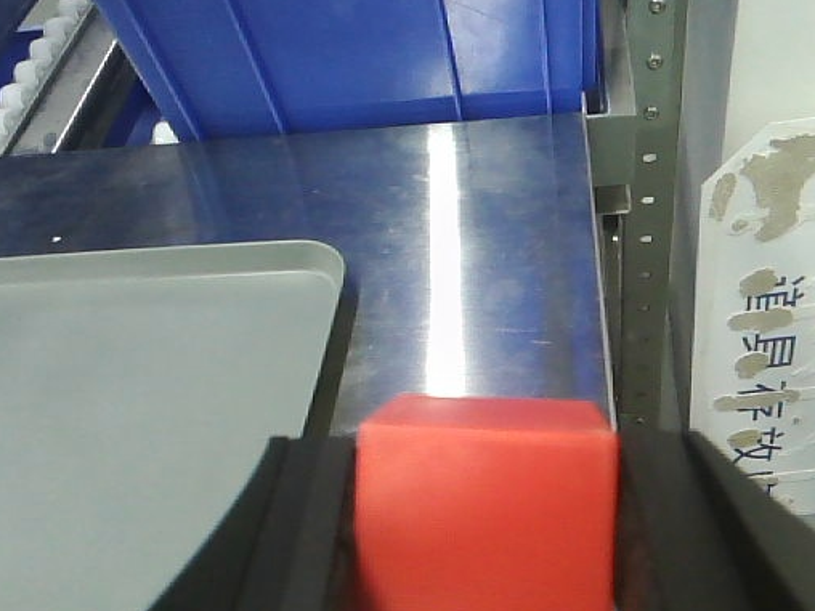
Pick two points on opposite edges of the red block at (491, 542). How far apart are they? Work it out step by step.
Real span ≈ 3.2 cm
Edges: (354, 539), (613, 545)
Apparent span = √((613 - 354)² + (545 - 539)²) = 259 px
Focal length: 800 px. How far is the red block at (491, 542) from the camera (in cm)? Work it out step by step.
Distance from the camera = focal length · real span / apparent span = 800 · 3.2 / 259 = 9.9 cm
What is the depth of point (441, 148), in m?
0.553
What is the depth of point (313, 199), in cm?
52.7
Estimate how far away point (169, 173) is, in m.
0.571
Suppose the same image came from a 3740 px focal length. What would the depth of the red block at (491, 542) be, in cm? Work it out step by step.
Distance from the camera = focal length · real span / apparent span = 3740 · 3.2 / 259 = 46.2 cm
